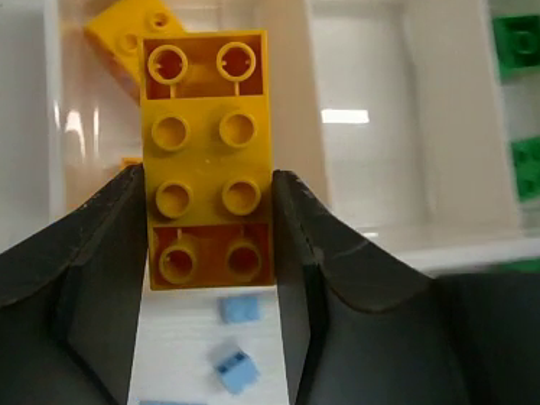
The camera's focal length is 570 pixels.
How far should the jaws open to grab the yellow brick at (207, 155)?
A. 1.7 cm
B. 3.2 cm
B. 3.2 cm

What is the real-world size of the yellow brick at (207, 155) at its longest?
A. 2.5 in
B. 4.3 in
A. 2.5 in

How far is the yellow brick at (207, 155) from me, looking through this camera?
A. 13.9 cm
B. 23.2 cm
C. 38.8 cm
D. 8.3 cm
A. 13.9 cm

